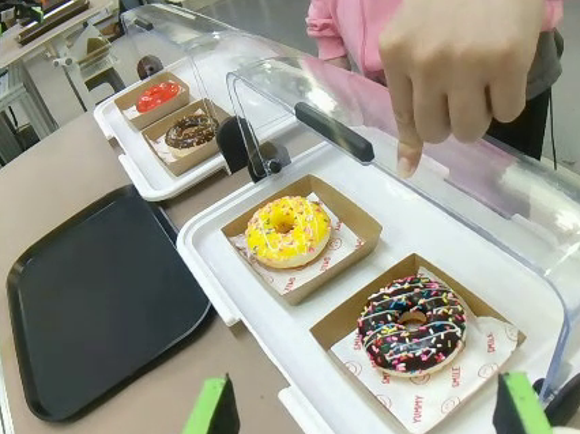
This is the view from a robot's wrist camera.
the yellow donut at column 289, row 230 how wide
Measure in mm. The yellow donut at column 289, row 230: about 92mm.
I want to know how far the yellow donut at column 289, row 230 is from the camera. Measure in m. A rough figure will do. 0.54m.
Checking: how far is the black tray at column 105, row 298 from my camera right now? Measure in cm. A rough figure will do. Close to 56cm.
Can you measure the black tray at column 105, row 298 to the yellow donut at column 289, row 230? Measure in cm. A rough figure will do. My estimate is 25cm.
